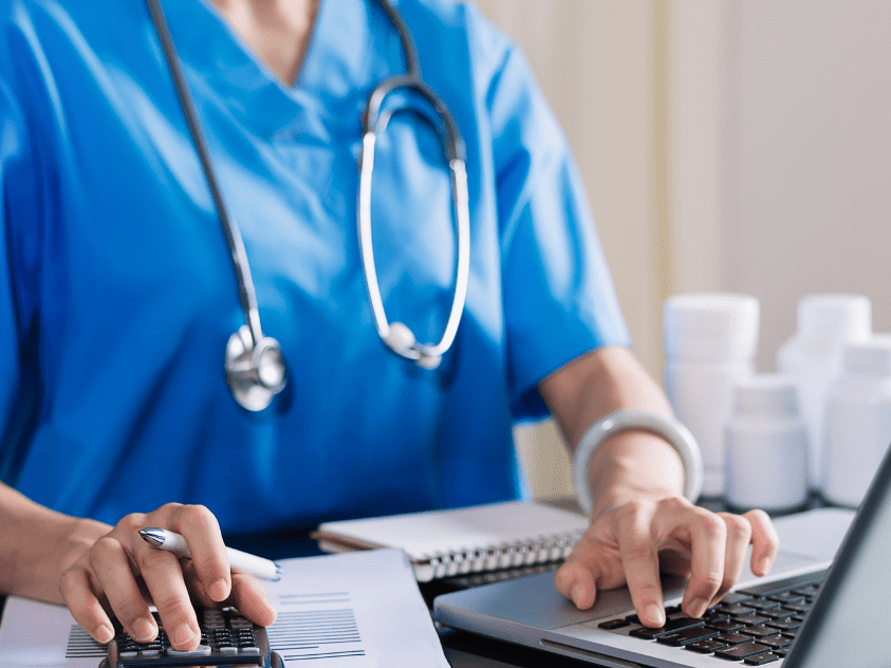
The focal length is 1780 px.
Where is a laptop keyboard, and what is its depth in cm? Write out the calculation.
Pixel: (732, 626)
Edge pixels: (600, 628), (805, 614)
Apparent span = sqrt((805 - 600)^2 + (628 - 614)^2) = 205 px
True span ≈ 10.0 cm
Distance from the camera = focal length * true span / apparent span = 1780 * 10.0 / 205 = 86.8 cm
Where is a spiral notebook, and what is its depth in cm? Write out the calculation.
Pixel: (463, 537)
Edge pixels: (317, 539), (585, 530)
Apparent span = sqrt((585 - 317)^2 + (539 - 530)^2) = 268 px
True span ≈ 16.3 cm
Distance from the camera = focal length * true span / apparent span = 1780 * 16.3 / 268 = 108.3 cm
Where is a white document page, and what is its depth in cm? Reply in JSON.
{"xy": [311, 632], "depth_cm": 87.2}
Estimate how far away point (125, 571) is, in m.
0.855
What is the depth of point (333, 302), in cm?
123.2
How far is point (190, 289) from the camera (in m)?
1.172
